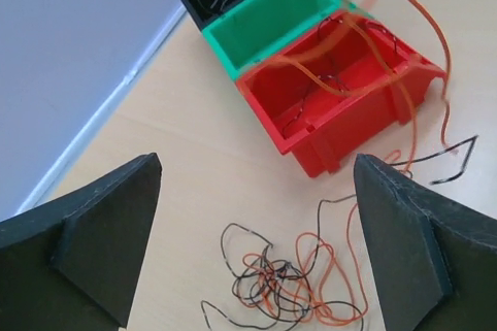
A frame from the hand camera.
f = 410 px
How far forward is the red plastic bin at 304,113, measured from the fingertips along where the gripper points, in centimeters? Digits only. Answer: 21.9
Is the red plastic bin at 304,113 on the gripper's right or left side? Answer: right
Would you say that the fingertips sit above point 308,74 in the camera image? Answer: no
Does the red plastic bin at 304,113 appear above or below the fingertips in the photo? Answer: above
